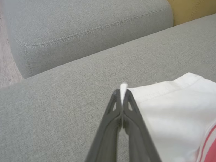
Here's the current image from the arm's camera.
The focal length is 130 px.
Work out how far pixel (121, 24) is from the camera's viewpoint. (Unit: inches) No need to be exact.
around 16 in
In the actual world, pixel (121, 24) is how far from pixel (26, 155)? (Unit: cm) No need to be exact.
around 38 cm
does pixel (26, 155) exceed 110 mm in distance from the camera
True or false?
true
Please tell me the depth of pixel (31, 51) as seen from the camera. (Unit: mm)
around 350 mm
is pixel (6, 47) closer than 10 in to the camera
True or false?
false
